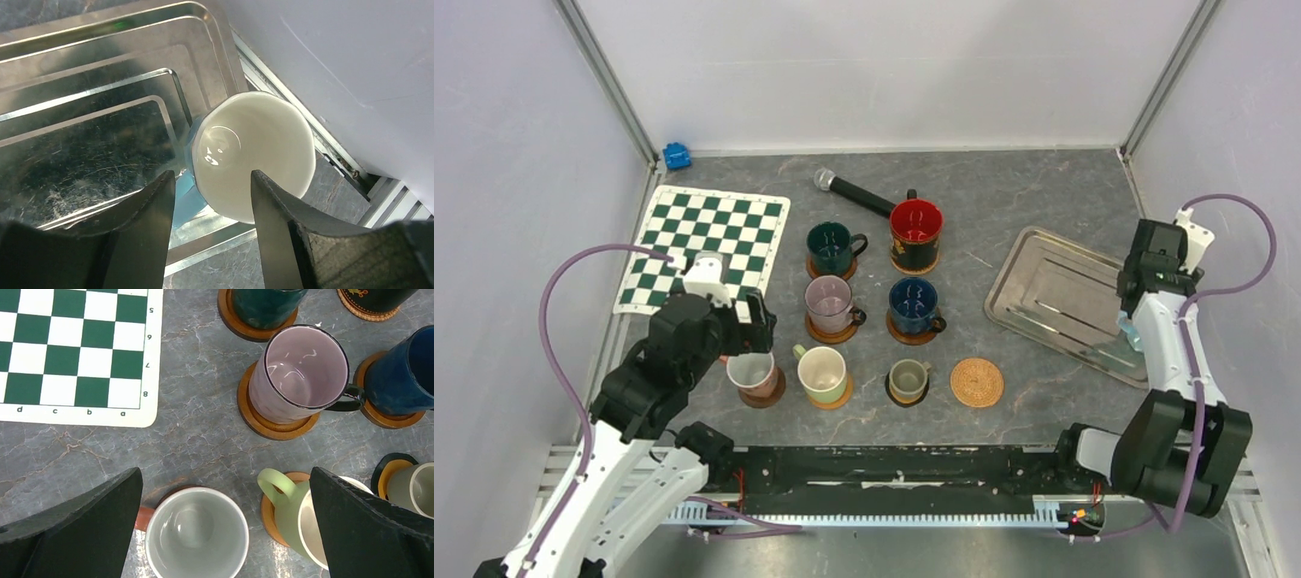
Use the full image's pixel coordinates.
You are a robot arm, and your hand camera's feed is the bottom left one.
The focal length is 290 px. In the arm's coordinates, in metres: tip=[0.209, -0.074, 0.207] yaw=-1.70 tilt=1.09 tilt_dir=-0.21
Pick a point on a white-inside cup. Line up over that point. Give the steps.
White-inside cup: at (196, 548)
Going straight down, the gripper lands at: (202, 487)
Offset right in the picture: about -0.008 m
Offset up in the picture: about -0.066 m
Picture right, in the arm's axes = (cos(yaw), sin(yaw)) = (cos(-1.70), sin(-1.70)) = (-0.129, -0.992)
Picture up, in the arm's axes = (-sin(yaw), cos(yaw)) = (0.992, -0.129)
Move = offset right * picture right + offset up * picture up = -0.008 * (-0.129, -0.992) + (-0.066) * (0.992, -0.129) = (-0.064, 0.016) m
Target = tip + move = (0.209, -0.074) + (-0.064, 0.016) = (0.145, -0.058) m
Length of the move = sqrt((-0.064)^2 + 0.016^2) = 0.066 m
Lined up to begin with (within 0.02 m)? 0.066 >= 0.02, so no
